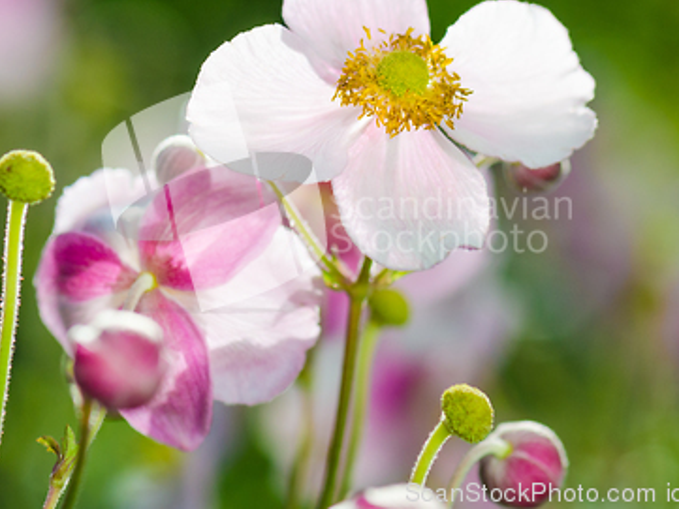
the magenta petal located at (179, 382) observed depth: 22.1 centimeters.
depth at the blurred pink blossom located at (185, 290): 22.8 centimeters.
the pale pink flower located at (392, 96) distance from viewpoint: 23.4 centimeters.
